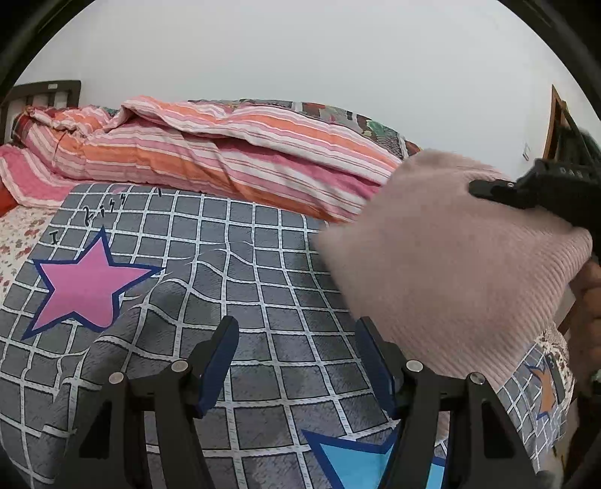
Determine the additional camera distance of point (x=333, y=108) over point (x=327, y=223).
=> roughly 107 mm
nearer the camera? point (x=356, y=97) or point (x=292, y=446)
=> point (x=292, y=446)
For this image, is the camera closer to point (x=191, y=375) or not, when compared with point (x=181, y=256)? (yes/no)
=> yes
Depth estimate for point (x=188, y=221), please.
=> roughly 312 mm
